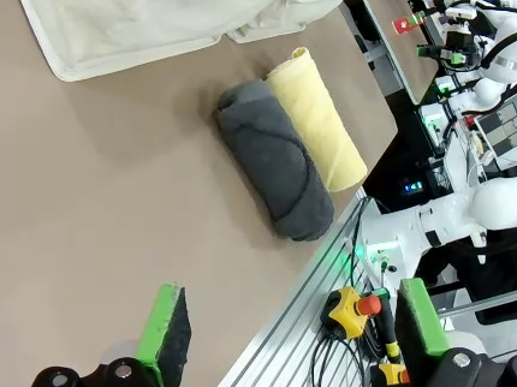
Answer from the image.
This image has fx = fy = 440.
To grasp the dark grey towel near (265, 142), the gripper must open about 7.5 centimetres.
The span of the dark grey towel near (265, 142) along its longest direction is 20.4 centimetres.
Along the camera's viewing axis, the dark grey towel near (265, 142) is 49.9 centimetres out.
